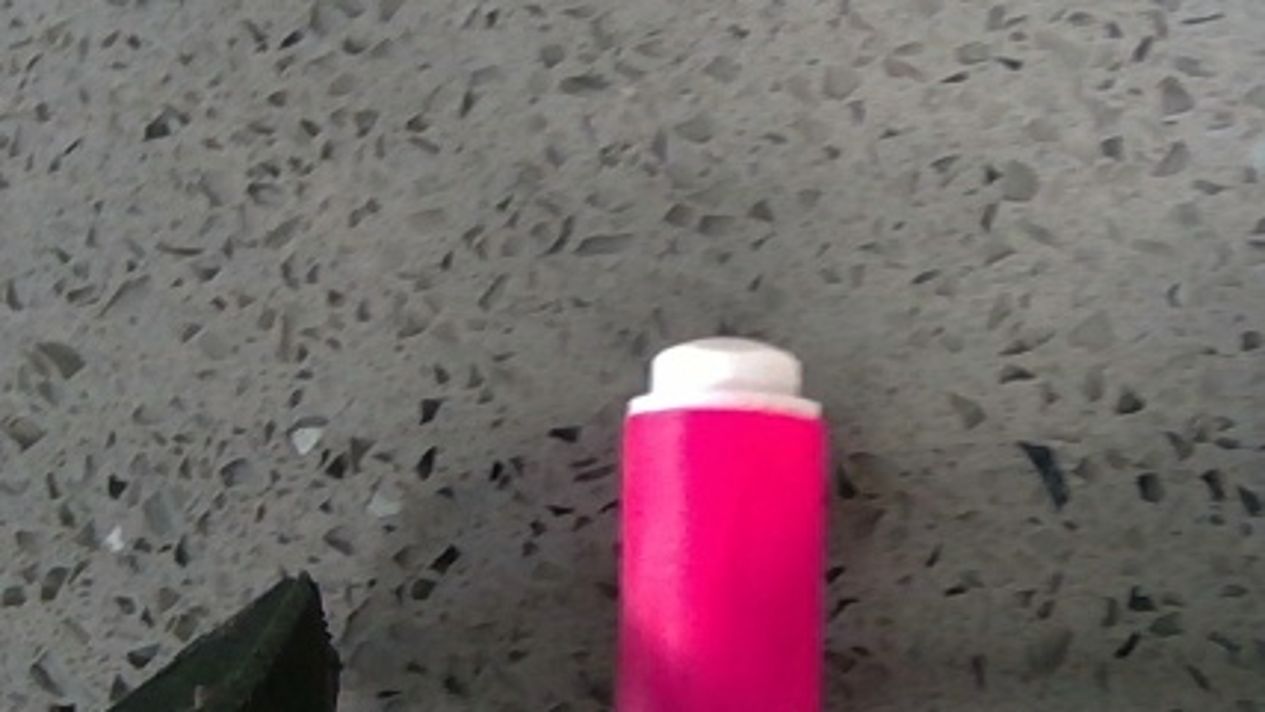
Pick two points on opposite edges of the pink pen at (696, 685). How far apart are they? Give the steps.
Real span ≈ 1.5 cm
Edges: (620, 684), (820, 688)
Apparent span = √((820 - 620)² + (688 - 684)²) = 200 px
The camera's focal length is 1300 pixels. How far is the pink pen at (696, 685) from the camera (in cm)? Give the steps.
Depth = focal length · real span / apparent span = 1300 · 1.5 / 200 = 9.8 cm
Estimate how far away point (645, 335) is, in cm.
11.3
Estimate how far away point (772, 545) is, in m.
0.098
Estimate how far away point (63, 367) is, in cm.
11.7
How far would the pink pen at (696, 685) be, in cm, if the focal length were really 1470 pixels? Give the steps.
Depth = focal length · real span / apparent span = 1470 · 1.5 / 200 = 11.0 cm
